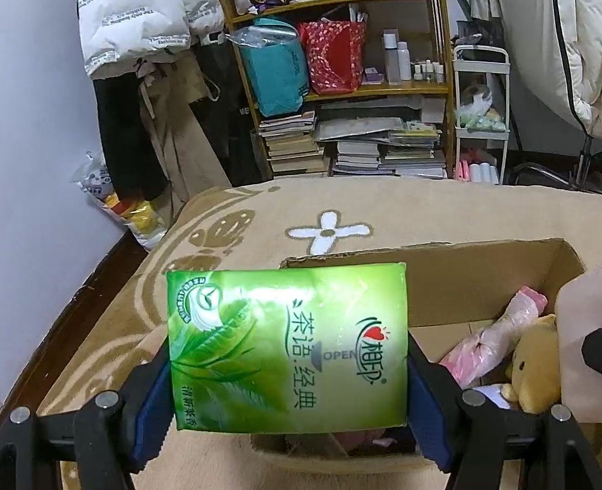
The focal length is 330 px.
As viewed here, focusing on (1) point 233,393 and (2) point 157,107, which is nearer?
(1) point 233,393

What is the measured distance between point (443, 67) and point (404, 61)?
0.458 feet

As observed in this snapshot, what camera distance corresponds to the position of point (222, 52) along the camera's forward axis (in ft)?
3.422

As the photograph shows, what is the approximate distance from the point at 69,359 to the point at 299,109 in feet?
4.059

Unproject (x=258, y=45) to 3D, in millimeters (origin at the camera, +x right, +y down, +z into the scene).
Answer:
(-124, -613, 864)

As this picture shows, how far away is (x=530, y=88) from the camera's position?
0.753m

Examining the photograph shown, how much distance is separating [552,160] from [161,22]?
1602mm

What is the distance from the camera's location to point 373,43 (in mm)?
1006

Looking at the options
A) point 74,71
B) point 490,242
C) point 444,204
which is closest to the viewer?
point 490,242

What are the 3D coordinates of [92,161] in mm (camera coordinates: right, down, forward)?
(-761, -310, 994)

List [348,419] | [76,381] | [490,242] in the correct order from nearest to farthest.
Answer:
1. [348,419]
2. [490,242]
3. [76,381]

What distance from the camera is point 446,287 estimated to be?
0.257 metres

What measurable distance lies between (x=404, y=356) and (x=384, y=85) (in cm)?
110.8

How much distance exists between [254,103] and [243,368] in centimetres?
111.6

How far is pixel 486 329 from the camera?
0.778 feet

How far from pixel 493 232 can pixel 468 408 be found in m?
0.394

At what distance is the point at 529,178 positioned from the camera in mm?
1088

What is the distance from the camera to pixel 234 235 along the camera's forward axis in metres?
0.501

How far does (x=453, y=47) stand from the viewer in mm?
811

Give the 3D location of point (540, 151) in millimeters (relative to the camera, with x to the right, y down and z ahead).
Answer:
(1102, -427, 1157)

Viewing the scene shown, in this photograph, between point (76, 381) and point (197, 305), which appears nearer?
point (197, 305)

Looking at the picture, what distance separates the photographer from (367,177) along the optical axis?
547mm

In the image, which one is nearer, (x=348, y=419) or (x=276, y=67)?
(x=348, y=419)
